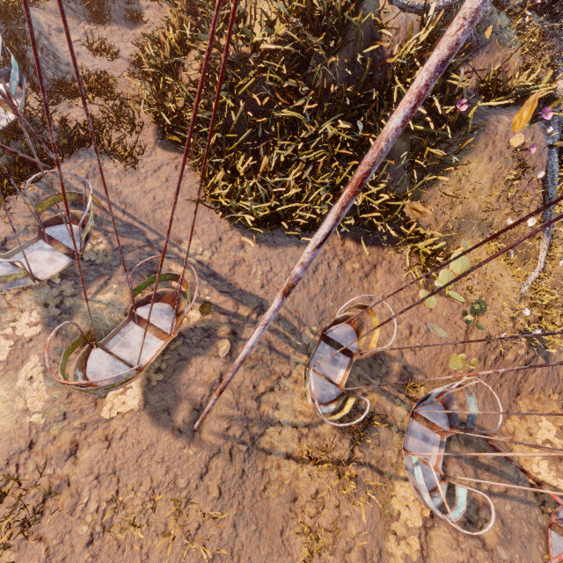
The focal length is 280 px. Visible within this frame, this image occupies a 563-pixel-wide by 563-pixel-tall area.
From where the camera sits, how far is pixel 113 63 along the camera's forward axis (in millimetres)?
9336

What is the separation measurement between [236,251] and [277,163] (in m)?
3.12

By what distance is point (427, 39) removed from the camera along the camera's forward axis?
779cm

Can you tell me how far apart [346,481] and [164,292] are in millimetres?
5043

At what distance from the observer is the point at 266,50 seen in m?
7.41

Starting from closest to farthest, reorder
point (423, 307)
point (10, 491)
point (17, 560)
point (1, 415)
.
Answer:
1. point (17, 560)
2. point (10, 491)
3. point (1, 415)
4. point (423, 307)

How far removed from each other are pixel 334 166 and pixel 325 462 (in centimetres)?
717

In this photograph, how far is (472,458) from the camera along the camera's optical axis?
6.38 m

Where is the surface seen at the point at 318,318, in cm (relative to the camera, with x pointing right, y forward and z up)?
(96, 724, -94)

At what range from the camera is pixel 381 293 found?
26.5 ft

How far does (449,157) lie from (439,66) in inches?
331

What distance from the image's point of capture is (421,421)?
20.6 feet

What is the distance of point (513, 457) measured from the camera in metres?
6.90

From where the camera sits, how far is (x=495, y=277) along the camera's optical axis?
784cm

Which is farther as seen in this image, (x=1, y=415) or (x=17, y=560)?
(x=1, y=415)

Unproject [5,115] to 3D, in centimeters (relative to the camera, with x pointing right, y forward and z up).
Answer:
(-646, 659, 388)

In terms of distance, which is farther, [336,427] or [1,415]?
[336,427]

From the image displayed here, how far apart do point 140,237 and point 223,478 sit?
5232mm

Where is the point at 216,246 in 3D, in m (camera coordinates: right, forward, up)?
(-1.59, 6.91, 0.85)

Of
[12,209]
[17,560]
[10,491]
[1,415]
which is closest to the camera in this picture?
[17,560]

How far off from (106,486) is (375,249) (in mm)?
7841

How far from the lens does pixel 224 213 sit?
6949mm

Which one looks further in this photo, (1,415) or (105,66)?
(105,66)
